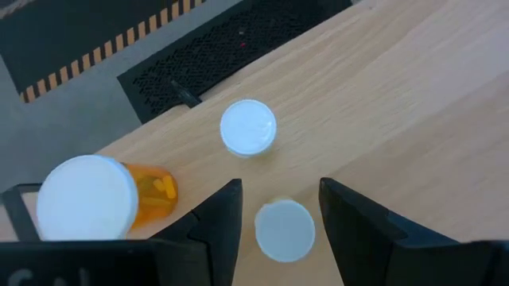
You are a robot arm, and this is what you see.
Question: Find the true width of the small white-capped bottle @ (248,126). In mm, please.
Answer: 26 millimetres

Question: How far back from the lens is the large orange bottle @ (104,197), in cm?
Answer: That's 11.6 centimetres.

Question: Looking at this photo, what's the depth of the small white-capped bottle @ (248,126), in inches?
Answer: It's 4.7 inches away.

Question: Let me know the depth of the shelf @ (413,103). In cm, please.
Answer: Looks like 17.5 centimetres.

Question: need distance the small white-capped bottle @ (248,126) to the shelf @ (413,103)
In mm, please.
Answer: Roughly 127 millimetres in a straight line.

